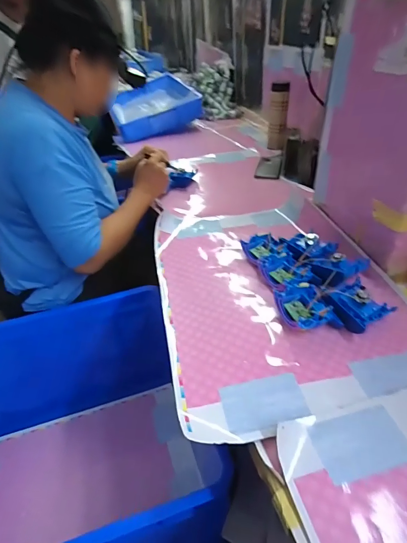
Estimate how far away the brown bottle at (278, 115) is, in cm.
121.5
